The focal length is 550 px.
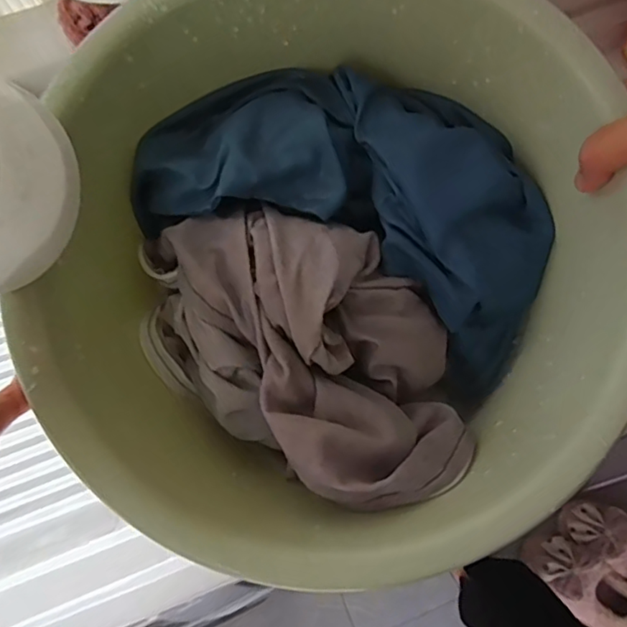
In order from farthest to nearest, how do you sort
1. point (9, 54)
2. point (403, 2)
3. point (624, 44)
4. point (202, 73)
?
point (9, 54) > point (624, 44) > point (202, 73) > point (403, 2)

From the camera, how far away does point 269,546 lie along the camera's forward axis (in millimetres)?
283

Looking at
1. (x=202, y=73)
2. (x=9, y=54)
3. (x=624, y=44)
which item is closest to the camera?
(x=202, y=73)

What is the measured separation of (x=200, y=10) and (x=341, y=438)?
260 mm

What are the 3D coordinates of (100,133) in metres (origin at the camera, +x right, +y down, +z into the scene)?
(-0.129, -0.110, 0.345)

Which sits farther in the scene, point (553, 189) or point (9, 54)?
point (9, 54)

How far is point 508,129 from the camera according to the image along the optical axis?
14.25 inches

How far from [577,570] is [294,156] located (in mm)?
1116

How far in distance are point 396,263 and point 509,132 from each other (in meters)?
0.12

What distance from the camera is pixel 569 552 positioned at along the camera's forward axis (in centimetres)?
111.9

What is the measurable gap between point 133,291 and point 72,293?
5.4 centimetres

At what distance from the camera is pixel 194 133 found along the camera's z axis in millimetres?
372

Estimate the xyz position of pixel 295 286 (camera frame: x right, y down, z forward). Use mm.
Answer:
(-9, -15, 302)

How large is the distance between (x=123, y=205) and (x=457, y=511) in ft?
0.92

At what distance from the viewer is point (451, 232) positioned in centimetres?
33.8

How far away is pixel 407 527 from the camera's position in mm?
288

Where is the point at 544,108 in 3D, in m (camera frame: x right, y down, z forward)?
(0.141, -0.125, 0.325)

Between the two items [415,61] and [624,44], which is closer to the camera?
[415,61]

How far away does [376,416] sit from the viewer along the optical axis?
12.11 inches

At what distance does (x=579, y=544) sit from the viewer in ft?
3.69

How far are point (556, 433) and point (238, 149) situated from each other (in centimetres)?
23.8

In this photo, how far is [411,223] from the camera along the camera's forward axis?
1.117 feet
